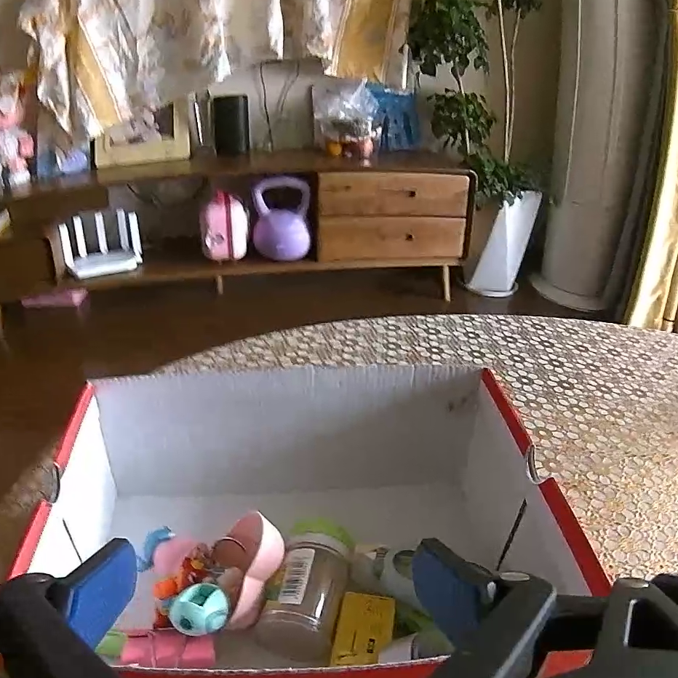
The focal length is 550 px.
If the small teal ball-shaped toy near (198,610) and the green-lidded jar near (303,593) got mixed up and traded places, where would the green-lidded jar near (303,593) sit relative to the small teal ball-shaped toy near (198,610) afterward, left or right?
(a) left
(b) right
a
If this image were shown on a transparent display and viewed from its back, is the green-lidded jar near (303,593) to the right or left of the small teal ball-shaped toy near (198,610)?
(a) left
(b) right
a
